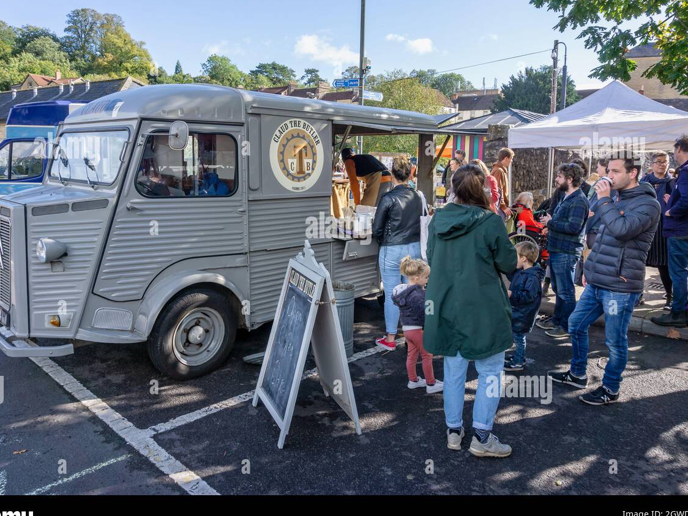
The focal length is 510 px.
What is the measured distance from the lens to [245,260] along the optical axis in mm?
5165

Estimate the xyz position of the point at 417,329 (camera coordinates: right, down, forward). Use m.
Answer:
(0.67, 0.64, 4.65)

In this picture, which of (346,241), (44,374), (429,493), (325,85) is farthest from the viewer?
(325,85)

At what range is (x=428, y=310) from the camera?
372cm

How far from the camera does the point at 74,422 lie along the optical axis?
4.14 meters

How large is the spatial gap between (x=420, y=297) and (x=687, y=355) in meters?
3.39

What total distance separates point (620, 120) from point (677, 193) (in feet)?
5.10

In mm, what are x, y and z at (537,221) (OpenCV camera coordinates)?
(3013, -574, 8048)

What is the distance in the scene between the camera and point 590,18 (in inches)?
304

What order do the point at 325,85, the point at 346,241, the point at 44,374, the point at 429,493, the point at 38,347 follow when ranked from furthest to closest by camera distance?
1. the point at 325,85
2. the point at 346,241
3. the point at 44,374
4. the point at 38,347
5. the point at 429,493

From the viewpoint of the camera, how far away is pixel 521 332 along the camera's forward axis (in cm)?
505

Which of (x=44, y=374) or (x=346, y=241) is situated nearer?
(x=44, y=374)

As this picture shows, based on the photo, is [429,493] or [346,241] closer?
[429,493]

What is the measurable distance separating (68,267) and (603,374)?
485 cm

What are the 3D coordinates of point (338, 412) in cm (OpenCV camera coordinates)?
(-5, 131, 437)

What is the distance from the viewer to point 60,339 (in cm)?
488

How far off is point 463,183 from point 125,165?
2905mm

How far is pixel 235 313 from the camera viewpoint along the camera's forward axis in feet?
17.1

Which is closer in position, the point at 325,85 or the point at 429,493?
the point at 429,493

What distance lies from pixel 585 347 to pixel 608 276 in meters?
0.84

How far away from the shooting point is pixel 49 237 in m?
4.29

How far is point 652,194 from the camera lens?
421 cm
